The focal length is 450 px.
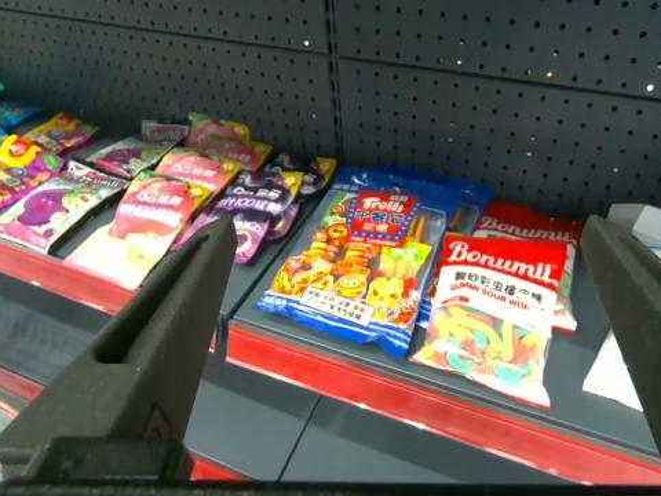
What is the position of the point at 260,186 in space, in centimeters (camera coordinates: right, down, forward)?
(-9.1, -8.1, 61.2)

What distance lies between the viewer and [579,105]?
464 millimetres

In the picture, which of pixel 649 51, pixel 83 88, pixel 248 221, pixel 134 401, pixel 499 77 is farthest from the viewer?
pixel 83 88

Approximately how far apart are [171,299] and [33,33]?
0.874 m

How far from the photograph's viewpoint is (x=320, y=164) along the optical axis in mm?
638

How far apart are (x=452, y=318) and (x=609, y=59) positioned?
0.300 meters

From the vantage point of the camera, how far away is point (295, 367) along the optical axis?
45.2 centimetres

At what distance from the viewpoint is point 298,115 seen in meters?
0.639

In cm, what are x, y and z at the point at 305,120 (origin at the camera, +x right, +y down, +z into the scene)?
(-3.5, -17.8, 64.2)

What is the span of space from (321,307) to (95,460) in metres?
0.374

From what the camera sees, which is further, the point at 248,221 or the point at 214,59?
the point at 214,59

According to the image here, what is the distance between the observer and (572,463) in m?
0.364

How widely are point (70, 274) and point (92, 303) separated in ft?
0.135

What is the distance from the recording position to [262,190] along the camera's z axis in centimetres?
60.2

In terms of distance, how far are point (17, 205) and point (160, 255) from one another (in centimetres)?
22.4

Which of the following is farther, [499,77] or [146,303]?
[499,77]

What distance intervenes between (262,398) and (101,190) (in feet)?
1.466

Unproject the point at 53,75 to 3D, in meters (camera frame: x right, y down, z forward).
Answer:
(-0.468, -0.293, 0.814)

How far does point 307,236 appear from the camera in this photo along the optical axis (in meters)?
0.513

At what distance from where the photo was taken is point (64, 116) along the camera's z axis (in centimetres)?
82.5

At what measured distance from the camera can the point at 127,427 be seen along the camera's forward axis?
73mm

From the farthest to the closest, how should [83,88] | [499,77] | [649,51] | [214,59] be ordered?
[83,88]
[214,59]
[499,77]
[649,51]
